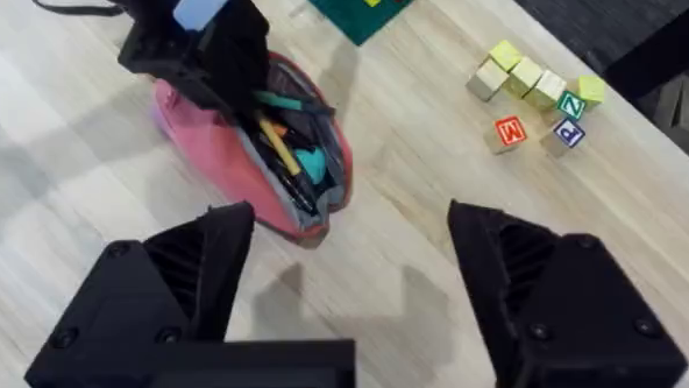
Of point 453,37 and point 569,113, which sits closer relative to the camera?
point 569,113

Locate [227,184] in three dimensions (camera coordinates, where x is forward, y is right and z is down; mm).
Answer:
(384, -105, -9)

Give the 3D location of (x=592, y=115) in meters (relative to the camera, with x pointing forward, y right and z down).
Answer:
(0.516, 0.304, -0.096)

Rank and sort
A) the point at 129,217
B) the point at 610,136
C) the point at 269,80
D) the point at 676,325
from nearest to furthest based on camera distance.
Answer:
the point at 269,80 < the point at 129,217 < the point at 676,325 < the point at 610,136

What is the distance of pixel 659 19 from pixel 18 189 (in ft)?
7.133

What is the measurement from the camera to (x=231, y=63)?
313 millimetres

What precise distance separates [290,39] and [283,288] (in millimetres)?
281

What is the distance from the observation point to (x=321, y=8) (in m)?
0.503

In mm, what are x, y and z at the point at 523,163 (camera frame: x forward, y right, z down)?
(489, 206, -35)

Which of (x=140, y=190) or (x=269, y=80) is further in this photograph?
(x=140, y=190)

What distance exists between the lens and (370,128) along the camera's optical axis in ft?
1.563

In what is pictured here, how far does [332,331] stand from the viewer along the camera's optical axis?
421mm

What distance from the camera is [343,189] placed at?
418 mm

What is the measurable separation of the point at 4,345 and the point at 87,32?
32.2cm

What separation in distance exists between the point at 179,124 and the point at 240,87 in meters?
0.087

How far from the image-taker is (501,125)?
0.463 m

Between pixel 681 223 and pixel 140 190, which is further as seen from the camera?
pixel 681 223

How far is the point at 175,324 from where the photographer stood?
0.111m

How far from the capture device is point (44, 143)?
430 mm

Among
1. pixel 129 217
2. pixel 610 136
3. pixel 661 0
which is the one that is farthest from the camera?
pixel 661 0

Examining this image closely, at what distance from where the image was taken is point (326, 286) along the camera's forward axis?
431mm

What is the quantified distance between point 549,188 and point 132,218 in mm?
451

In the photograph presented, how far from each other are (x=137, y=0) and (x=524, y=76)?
0.401 metres
